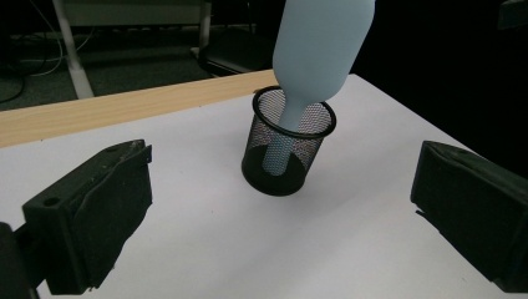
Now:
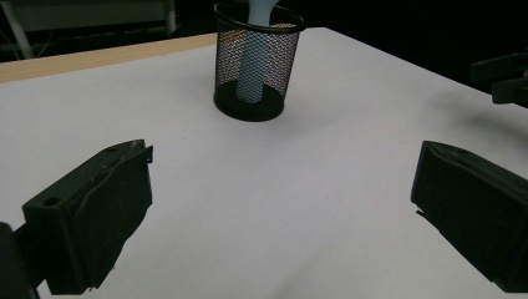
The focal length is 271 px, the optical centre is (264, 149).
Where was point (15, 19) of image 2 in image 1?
[63, 15]
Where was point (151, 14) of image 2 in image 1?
[187, 17]
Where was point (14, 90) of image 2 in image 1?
[73, 144]
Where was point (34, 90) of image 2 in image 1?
[88, 144]
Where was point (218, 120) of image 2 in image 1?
[243, 191]
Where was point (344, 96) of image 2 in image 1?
[362, 167]
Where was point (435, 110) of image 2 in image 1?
hidden
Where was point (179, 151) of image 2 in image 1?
[207, 225]
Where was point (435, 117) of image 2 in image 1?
hidden
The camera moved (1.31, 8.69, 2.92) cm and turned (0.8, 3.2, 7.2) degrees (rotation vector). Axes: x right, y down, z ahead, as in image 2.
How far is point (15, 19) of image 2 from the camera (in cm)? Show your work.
In image 1: (63, 15)
Lens distortion: small
Corrected for the turn = (63, 15) rotated by (-0.8, -3.2, -7.2) degrees = (24, 42)
Disparity in y = 42 - 19 = 23 px
Pixels from centre = 42 - 149 = -107 px
Depth = (focal length * move down - pixels from centre * move ahead) / disparity = (271 * 8.69 - (-107) * 2.92) / 23 = (2354.99 - (-312.44)) / 23 = 2667.43 / 23 = 116.0 cm
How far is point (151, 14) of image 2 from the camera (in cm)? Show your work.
In image 1: (187, 17)
Lens distortion: small
Corrected for the turn = (187, 17) rotated by (-0.8, -3.2, -7.2) degrees = (155, 31)
Disparity in y = 31 - 14 = 17 px
Pixels from centre = 31 - 149 = -118 px
Depth = (focal length * move down - pixels from centre * move ahead) / disparity = (271 * 8.69 - (-118) * 2.92) / 17 = (2354.99 - (-344.56)) / 17 = 2699.55 / 17 = 158.8 cm
